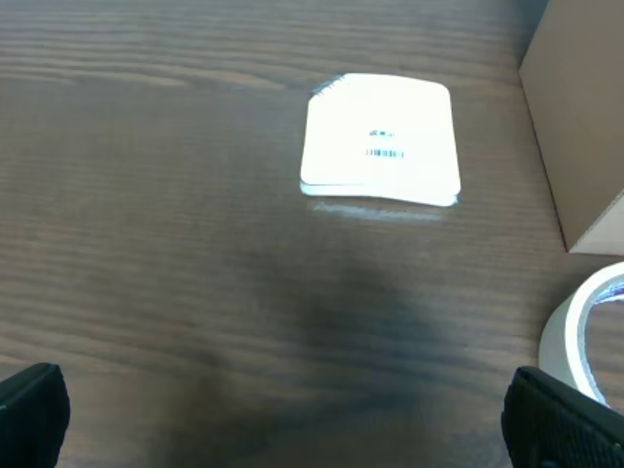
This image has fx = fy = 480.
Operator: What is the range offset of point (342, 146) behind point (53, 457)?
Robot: 0.152 m.
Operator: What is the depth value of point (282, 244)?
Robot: 0.230 m.
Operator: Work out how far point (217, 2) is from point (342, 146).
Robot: 0.180 m.
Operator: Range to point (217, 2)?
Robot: 0.341 m.
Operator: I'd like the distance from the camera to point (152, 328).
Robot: 0.204 m.
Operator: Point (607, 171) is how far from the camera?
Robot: 0.202 m.
